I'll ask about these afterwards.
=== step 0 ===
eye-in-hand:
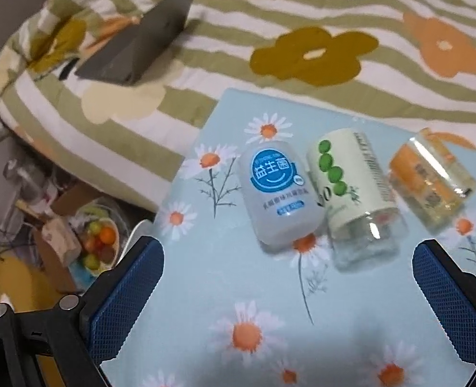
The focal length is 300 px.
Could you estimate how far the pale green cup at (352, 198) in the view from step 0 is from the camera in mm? 219 mm
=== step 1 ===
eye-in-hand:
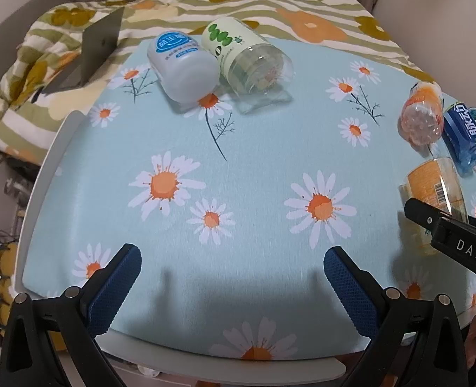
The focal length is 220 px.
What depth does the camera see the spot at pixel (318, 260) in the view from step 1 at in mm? 154 mm
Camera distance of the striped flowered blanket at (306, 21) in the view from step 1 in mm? 628 mm
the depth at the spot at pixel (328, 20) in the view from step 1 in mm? 653 mm
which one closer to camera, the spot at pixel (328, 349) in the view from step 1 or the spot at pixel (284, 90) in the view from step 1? the spot at pixel (328, 349) in the view from step 1
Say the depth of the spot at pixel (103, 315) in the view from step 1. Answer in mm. 64 mm
